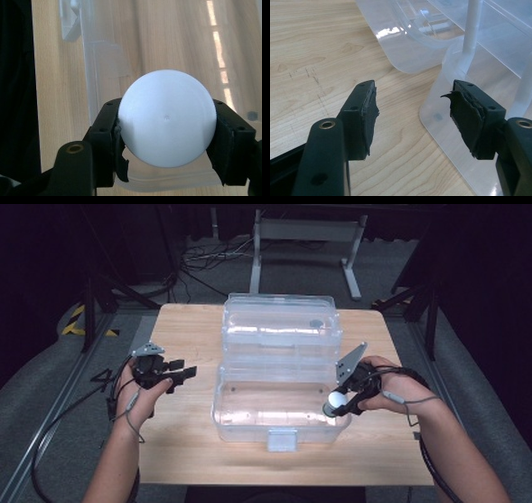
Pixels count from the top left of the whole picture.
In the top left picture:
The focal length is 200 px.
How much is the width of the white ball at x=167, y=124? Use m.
0.042 m
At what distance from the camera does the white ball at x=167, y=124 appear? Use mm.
82 mm
